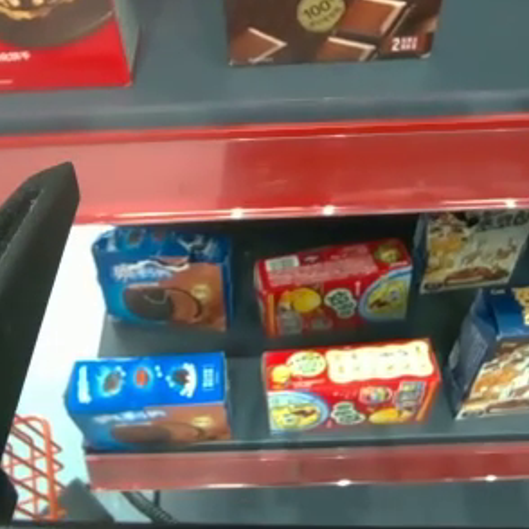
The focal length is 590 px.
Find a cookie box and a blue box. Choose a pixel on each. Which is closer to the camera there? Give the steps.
Cookie box: at (340, 387), depth ≈ 50.4 cm
Blue box: at (164, 267), depth ≈ 57.9 cm
Comparison: 50.4 < 57.9
Closer to the camera: cookie box
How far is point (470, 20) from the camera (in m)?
0.27
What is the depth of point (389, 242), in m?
0.59
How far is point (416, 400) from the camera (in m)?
0.53
